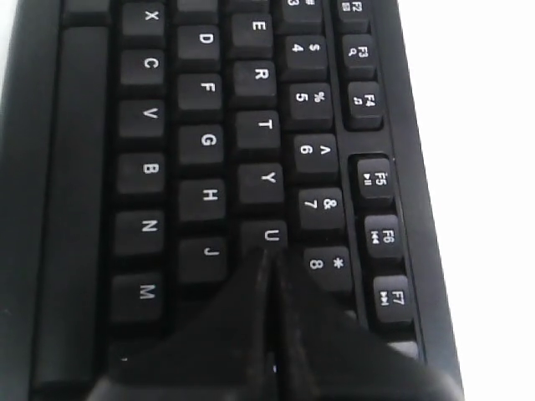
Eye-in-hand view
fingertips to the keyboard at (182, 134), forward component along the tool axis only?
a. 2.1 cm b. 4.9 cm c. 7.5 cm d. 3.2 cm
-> d.
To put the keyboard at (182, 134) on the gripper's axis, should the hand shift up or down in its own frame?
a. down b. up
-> b.
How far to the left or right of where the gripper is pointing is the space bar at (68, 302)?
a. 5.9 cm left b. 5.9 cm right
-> a.
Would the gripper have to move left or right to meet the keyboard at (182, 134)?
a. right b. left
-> b.
